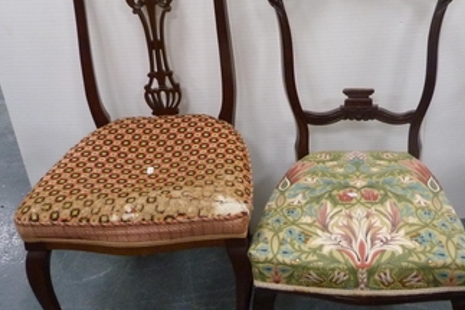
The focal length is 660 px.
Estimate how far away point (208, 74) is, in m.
1.601
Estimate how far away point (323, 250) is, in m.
1.223
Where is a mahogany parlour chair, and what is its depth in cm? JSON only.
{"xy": [149, 150], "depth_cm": 141.6}
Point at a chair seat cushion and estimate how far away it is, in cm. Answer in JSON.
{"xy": [144, 185], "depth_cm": 131.0}
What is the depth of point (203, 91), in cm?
162.5
